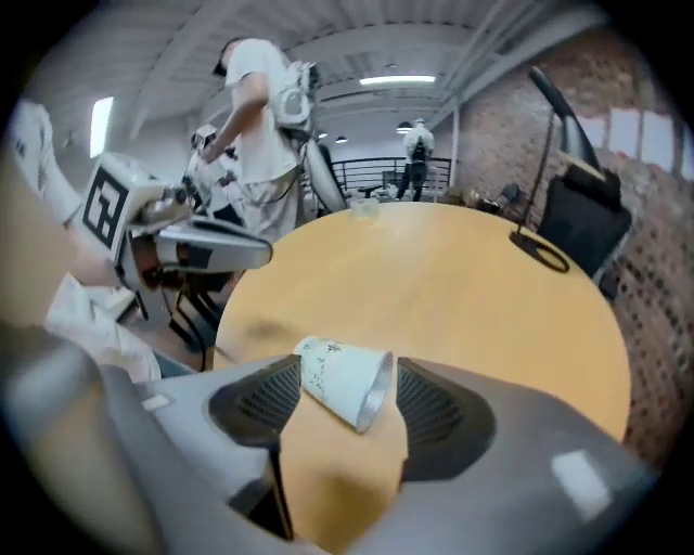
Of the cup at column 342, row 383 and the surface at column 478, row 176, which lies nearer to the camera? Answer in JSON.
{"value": "cup at column 342, row 383"}

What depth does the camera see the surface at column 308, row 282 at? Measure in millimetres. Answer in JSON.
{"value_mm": 332}

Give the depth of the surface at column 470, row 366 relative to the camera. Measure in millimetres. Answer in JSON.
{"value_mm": 159}

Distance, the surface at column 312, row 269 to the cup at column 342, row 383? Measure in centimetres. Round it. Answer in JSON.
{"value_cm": 28}

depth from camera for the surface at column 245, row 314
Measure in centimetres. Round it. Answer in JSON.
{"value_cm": 28}

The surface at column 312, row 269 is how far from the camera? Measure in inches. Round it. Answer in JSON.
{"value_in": 14}

